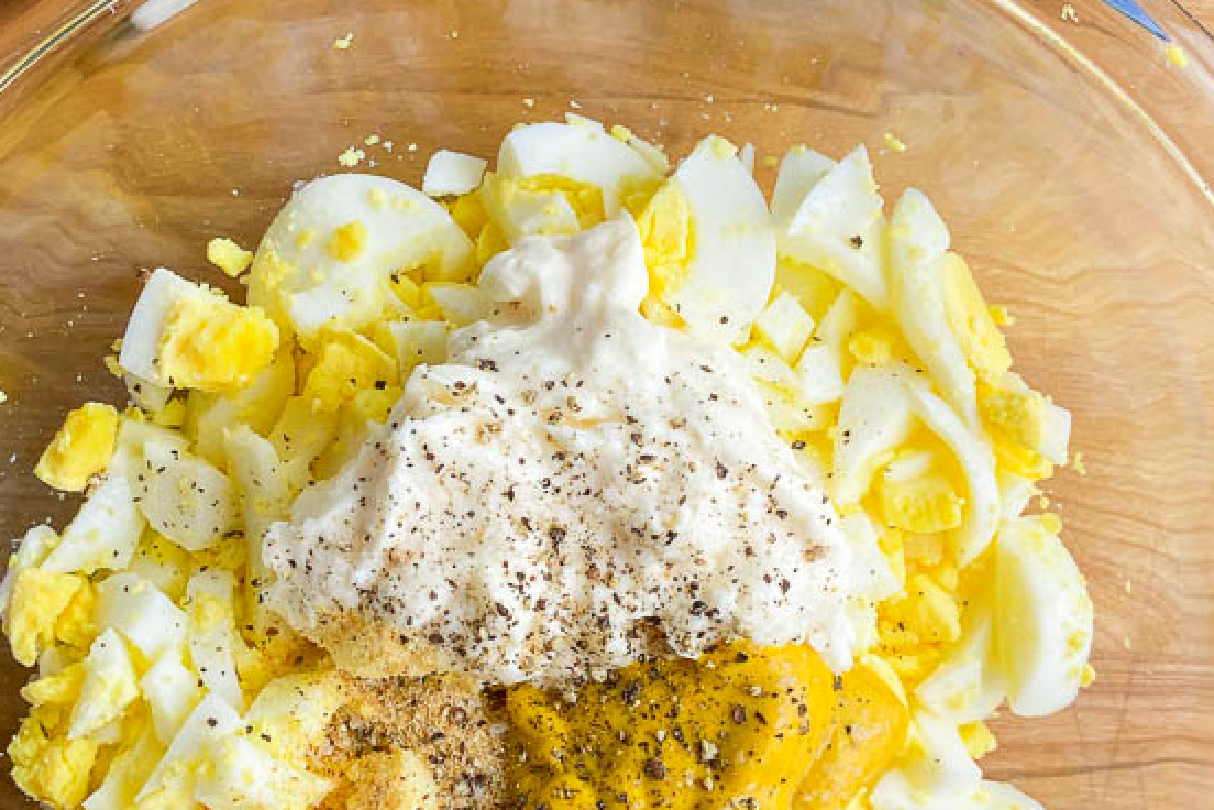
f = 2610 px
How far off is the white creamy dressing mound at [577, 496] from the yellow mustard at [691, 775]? 40 mm
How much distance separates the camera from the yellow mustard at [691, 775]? 342 mm
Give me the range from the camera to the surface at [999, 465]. 367 mm
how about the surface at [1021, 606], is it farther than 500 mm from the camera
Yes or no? no
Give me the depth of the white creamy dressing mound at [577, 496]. 344 mm
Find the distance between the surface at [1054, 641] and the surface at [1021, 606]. 7 mm
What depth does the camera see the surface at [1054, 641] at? 361 mm
